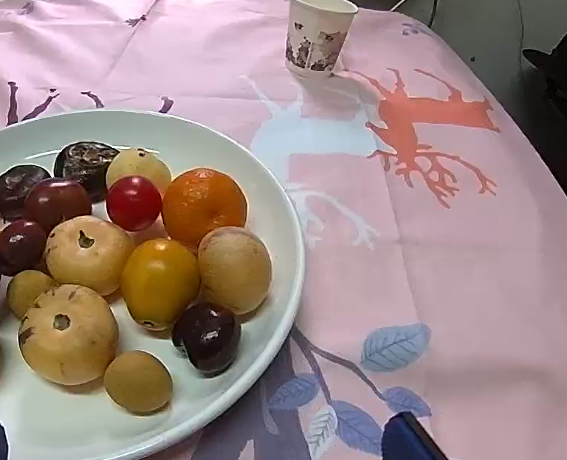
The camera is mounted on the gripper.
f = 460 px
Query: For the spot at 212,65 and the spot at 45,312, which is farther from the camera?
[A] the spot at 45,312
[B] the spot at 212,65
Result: B
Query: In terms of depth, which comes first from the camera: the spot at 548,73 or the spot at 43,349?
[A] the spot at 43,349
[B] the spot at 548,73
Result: A
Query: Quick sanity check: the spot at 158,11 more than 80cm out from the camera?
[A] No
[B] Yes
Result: A
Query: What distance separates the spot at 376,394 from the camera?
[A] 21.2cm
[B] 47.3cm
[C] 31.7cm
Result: A
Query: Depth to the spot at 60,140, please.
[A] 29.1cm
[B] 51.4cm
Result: A
